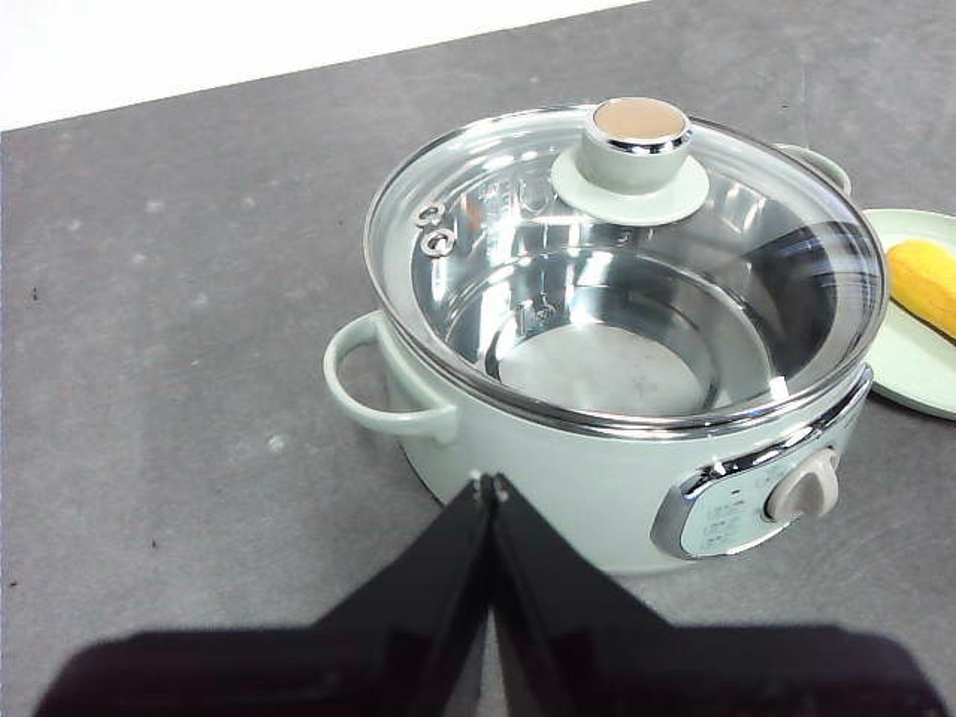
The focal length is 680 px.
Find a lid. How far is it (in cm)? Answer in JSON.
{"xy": [628, 286], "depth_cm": 40.9}
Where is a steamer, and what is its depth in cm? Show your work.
Position in the image: (598, 495)
Opposite edges: (363, 254), (862, 406)
Span in pixels = √((862 - 363)² + (406 - 254)²) = 522 px
True span ≈ 22.5 cm
Distance = focal length · true span / span in pixels = 680 · 22.5 / 522 = 29.3 cm
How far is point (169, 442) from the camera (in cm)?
42.2
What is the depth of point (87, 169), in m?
0.625
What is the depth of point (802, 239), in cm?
33.4
